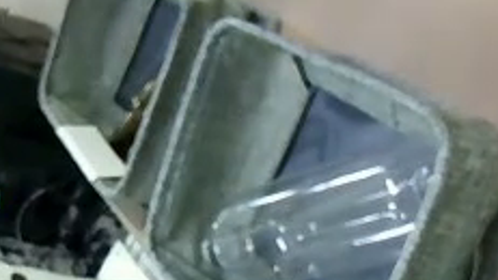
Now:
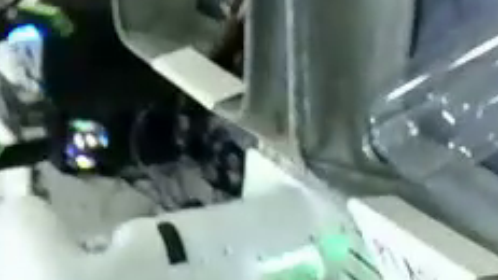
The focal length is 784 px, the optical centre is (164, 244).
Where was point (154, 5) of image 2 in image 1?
[78, 81]
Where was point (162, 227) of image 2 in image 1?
[15, 276]
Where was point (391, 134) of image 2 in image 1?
[230, 246]
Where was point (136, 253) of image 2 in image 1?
out of view
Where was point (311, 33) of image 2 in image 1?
[193, 140]
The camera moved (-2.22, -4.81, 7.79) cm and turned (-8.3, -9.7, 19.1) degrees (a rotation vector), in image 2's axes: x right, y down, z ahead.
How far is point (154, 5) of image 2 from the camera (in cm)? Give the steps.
In image 1: (78, 81)
Lens distortion: too large to triangulate
Depth ≈ 89.1 cm
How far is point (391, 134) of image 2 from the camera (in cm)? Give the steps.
In image 1: (230, 246)
Lens distortion: too large to triangulate
Depth ≈ 53.8 cm
